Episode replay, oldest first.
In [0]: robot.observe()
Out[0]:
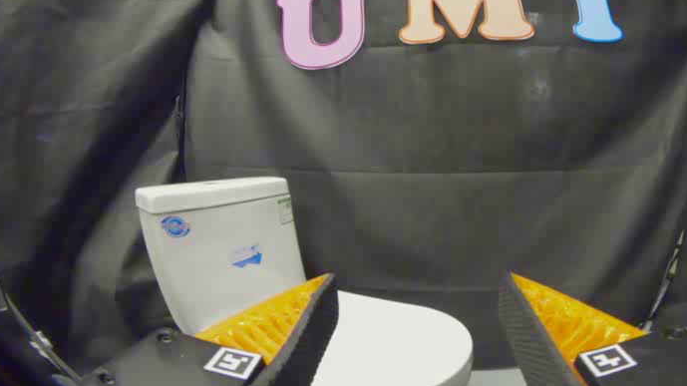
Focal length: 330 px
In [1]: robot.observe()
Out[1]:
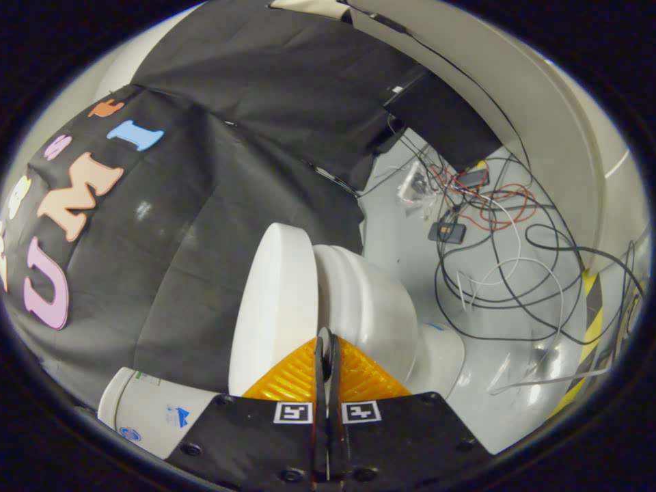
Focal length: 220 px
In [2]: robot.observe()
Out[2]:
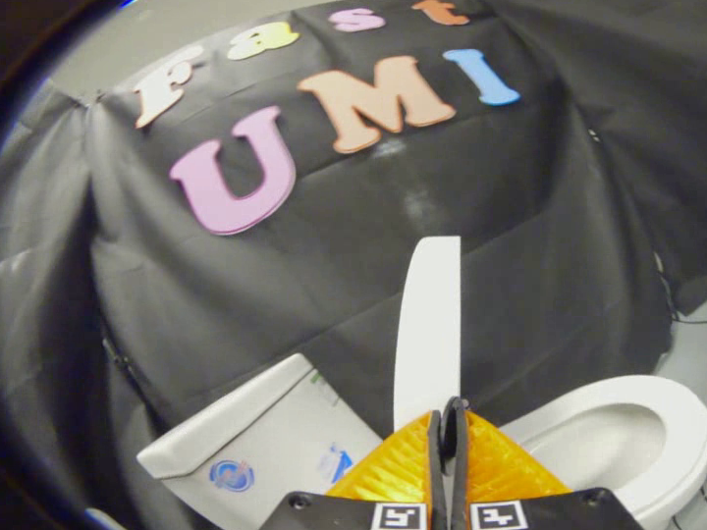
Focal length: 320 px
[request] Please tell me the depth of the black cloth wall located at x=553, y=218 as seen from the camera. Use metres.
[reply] Depth: 0.758 m.
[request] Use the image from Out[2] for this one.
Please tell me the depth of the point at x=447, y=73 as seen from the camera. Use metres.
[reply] About 0.763 m from the camera.
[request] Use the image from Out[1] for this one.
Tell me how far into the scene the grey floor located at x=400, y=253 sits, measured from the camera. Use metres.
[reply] 0.707 m or so.
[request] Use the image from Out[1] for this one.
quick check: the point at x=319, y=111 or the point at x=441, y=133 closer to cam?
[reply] The point at x=441, y=133, it seems.
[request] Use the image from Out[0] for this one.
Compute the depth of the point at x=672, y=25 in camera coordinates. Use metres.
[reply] Roughly 0.446 m.
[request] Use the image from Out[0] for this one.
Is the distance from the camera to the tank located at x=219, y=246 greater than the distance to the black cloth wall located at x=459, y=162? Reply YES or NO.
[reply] NO
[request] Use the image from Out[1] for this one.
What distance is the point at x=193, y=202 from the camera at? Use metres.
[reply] Maybe 0.693 m.
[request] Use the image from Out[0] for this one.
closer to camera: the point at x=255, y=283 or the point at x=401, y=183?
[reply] Going with the point at x=255, y=283.
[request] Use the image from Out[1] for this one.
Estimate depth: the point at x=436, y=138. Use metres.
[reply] Around 0.496 m.
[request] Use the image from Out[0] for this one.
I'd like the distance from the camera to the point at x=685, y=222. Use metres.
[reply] Approximately 0.606 m.
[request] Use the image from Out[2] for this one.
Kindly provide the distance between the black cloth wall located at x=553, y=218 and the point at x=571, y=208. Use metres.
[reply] Straight line: 0.086 m.
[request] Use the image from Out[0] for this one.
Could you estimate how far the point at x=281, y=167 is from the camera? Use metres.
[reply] It's about 0.939 m away.
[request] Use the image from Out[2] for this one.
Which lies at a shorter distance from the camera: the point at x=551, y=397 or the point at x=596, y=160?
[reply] The point at x=551, y=397 is in front.
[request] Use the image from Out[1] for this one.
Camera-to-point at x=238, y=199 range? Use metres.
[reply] 0.812 m from the camera.
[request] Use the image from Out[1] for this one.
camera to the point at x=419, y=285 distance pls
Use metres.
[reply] Depth: 0.567 m.
